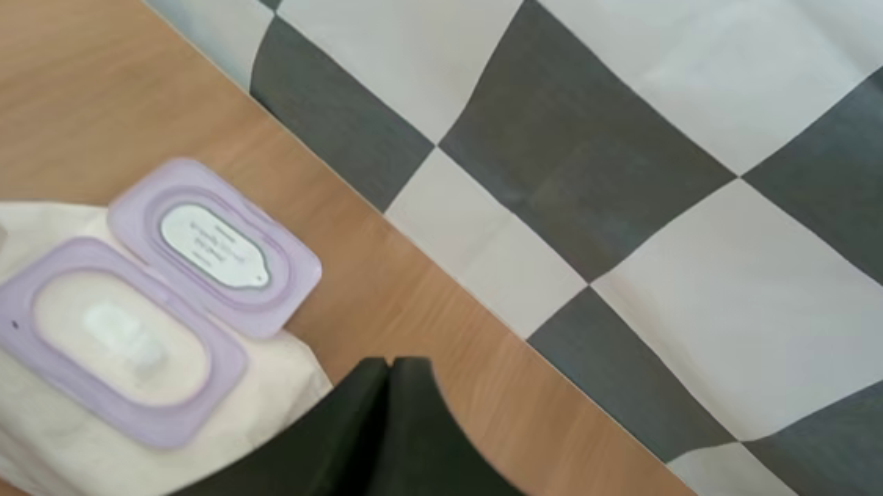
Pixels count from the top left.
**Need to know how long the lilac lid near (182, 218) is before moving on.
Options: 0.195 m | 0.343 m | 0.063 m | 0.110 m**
0.110 m

